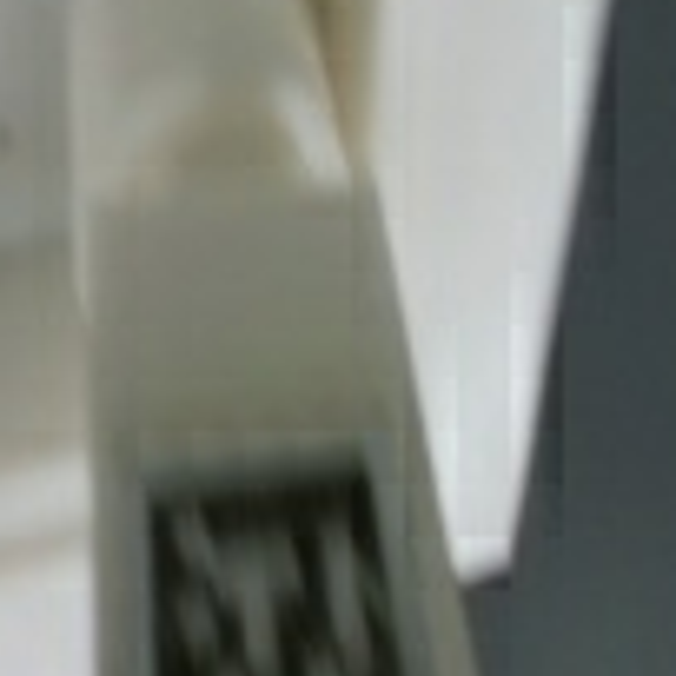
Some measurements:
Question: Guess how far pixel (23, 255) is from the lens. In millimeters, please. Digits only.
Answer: 156

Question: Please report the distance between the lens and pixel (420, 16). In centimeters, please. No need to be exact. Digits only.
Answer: 12

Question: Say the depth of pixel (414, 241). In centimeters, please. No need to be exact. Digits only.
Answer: 14

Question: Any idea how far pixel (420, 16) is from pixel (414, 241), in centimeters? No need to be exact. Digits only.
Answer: 2

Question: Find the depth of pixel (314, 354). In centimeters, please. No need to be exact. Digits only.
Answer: 10

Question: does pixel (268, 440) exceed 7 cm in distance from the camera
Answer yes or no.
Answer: yes

